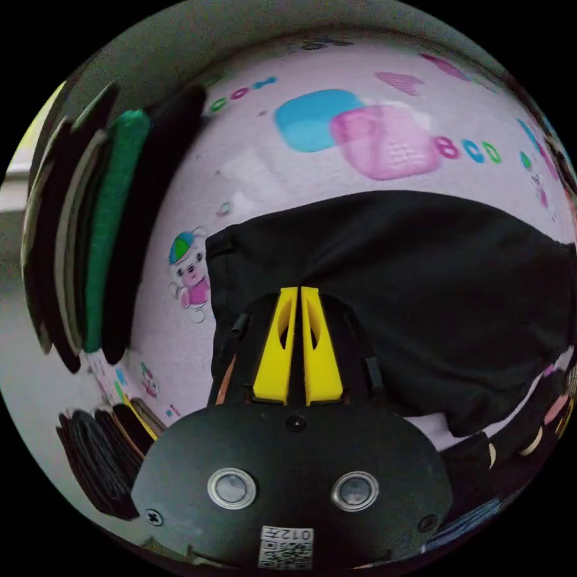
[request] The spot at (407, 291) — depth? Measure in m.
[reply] 0.134 m
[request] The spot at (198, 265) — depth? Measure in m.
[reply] 0.195 m
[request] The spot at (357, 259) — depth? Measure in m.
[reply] 0.144 m
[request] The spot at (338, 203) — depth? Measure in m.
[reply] 0.142 m
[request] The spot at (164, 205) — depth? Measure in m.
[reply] 0.212 m
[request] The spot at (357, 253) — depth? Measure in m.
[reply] 0.141 m
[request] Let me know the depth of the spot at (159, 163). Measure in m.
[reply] 0.172 m
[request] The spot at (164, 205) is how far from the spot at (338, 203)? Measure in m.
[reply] 0.254 m
